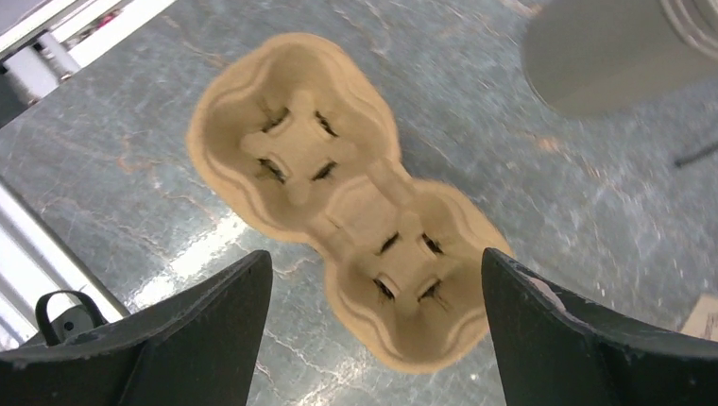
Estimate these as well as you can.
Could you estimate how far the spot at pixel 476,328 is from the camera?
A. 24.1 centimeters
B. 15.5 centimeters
A.
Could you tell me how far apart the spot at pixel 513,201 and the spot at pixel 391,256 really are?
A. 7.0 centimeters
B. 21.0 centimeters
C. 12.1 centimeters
C.
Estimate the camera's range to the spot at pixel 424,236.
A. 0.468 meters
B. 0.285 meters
B.
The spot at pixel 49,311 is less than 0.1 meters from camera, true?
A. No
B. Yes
A.
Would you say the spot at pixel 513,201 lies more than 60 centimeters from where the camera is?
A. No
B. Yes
A.
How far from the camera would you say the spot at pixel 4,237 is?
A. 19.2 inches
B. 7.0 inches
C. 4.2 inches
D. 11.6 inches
D.
